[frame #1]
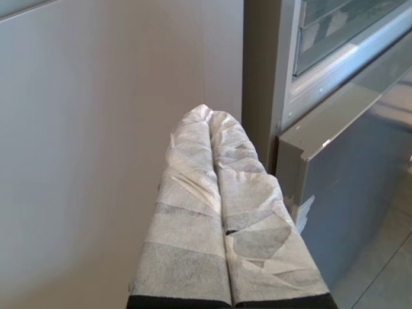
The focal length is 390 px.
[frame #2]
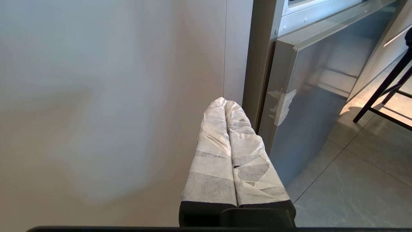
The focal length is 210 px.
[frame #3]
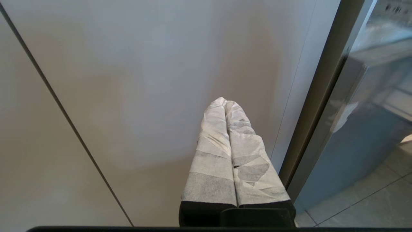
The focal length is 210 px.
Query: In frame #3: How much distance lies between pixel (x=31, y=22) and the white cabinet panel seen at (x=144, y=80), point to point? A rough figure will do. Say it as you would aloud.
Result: six inches
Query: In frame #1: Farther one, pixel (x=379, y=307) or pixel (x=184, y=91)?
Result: pixel (x=379, y=307)
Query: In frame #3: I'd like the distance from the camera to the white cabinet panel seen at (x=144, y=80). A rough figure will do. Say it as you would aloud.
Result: fourteen inches
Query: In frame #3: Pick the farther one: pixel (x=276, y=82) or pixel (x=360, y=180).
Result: pixel (x=360, y=180)
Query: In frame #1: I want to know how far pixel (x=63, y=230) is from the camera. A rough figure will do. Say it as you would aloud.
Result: fifteen inches
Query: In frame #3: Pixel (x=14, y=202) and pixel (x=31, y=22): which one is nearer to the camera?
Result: pixel (x=31, y=22)
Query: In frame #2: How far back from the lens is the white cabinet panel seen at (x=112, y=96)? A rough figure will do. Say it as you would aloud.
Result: twelve inches
